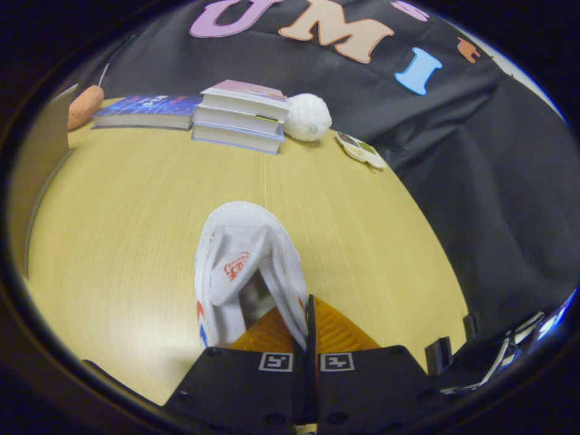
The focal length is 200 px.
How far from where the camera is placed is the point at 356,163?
50.4cm

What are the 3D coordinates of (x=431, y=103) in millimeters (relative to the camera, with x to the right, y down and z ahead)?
(613, -603, 566)

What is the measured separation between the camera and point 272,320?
10.8 centimetres

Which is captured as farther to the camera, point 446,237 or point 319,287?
point 446,237

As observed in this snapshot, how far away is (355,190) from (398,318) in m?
0.285

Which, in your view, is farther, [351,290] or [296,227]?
[296,227]

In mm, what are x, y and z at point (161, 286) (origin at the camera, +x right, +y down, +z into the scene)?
(-110, 64, 132)

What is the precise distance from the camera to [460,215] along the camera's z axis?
645 millimetres

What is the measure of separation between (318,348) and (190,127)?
1.385ft

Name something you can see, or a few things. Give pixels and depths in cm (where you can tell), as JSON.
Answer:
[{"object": "flat blue book", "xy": [148, 112]}, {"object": "orange-brown ball", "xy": [84, 106]}, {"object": "small patterned card", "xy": [361, 150], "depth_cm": 54.5}, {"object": "white ball", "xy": [307, 118], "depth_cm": 36.6}, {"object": "beige panel", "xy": [39, 176]}, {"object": "wooden table", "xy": [126, 241]}]

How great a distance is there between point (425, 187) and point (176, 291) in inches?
42.10

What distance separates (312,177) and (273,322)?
0.974 feet

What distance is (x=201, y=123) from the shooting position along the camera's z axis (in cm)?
28.1

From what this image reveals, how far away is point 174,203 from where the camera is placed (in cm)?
20.0

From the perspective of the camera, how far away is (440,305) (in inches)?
8.88

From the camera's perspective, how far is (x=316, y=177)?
14.18 inches

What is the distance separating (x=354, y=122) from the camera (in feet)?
2.235

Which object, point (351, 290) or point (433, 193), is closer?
point (351, 290)
